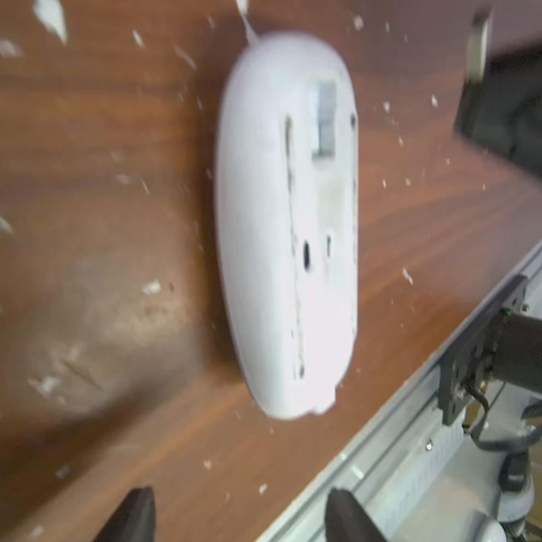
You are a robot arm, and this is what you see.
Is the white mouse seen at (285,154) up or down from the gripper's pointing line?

Up.

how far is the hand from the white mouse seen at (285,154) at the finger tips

Approx. 0.087 metres.

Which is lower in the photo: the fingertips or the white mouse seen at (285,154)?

The fingertips.

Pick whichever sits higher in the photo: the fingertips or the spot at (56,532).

The fingertips.

